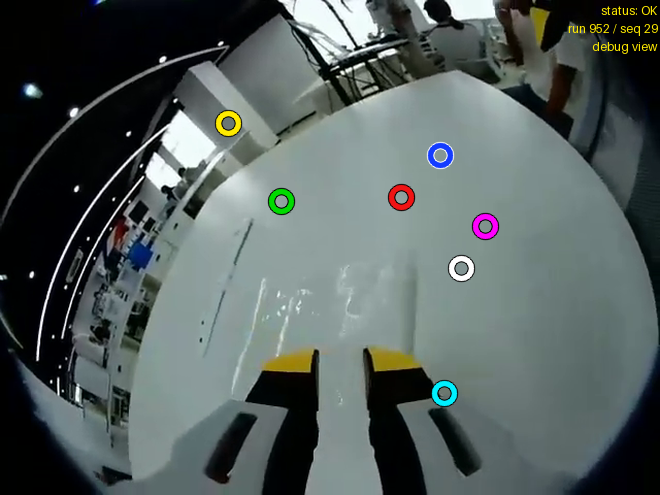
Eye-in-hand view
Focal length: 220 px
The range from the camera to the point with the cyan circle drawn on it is 11.4 centimeters.
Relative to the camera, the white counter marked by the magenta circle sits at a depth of 16.8 centimeters.
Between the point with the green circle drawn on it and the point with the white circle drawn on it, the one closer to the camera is the point with the white circle drawn on it.
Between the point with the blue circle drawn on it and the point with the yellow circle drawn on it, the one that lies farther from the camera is the point with the yellow circle drawn on it.
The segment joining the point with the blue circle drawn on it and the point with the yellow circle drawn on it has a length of 426.2 centimeters.
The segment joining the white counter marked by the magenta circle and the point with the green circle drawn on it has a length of 35.4 centimeters.
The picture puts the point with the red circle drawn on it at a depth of 24.7 centimeters.
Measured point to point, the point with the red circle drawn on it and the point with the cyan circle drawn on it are 20.9 centimeters apart.
